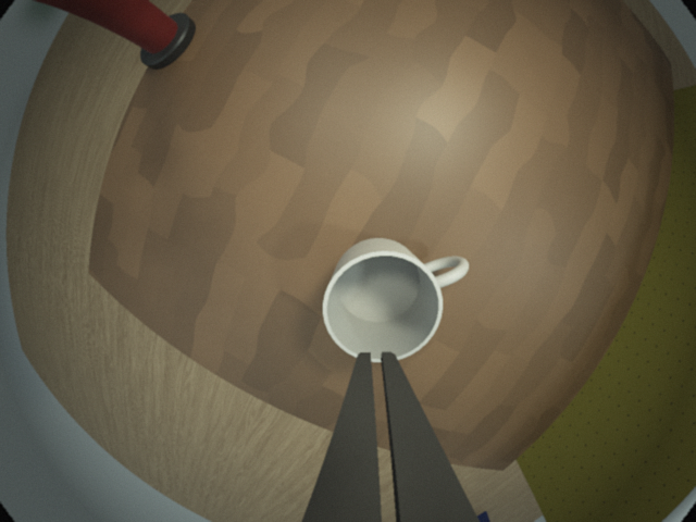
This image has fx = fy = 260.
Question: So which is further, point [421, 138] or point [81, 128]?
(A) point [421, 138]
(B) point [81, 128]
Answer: (B) point [81, 128]

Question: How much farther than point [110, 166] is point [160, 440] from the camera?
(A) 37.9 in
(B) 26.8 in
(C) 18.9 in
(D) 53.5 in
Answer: (D) 53.5 in

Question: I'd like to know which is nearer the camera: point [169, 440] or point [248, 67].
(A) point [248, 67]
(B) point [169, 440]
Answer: (A) point [248, 67]

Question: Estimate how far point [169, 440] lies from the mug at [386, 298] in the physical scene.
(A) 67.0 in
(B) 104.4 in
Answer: (B) 104.4 in

